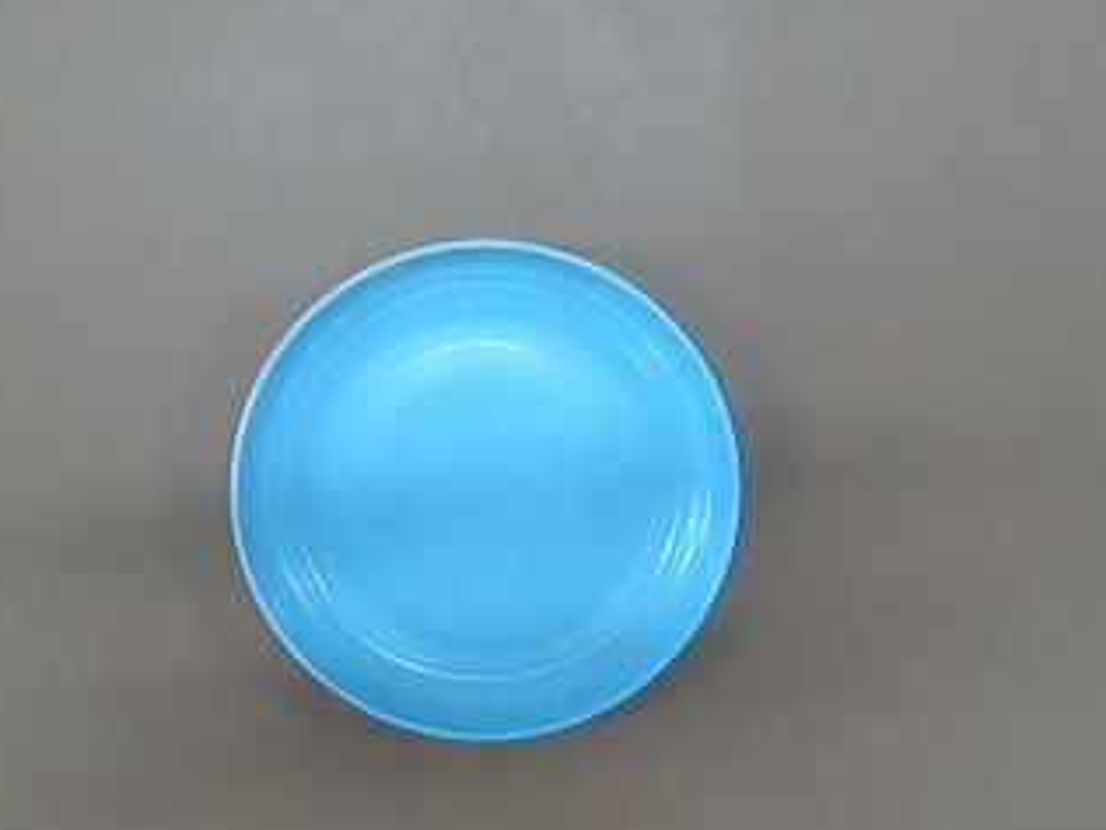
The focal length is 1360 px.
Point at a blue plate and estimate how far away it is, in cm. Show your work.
Position in the image: (484, 460)
Edge pixels: (232, 490), (740, 490)
Size in the image = 740 - 232 = 508 px
True size ≈ 19.7 cm
Depth = focal length · true size / size in the image = 1360 · 19.7 / 508 = 52.7 cm
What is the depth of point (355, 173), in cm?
53.0
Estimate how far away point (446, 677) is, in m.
0.548
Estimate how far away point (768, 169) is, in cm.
53.3
